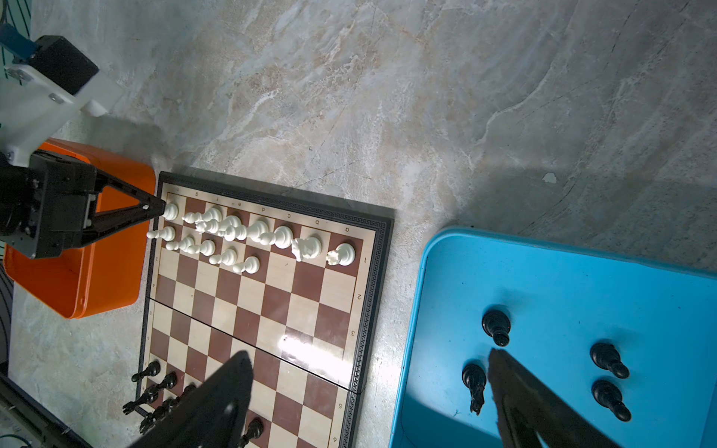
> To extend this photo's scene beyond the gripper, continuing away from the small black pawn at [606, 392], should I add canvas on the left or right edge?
left
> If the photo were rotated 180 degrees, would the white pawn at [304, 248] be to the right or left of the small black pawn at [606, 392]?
right
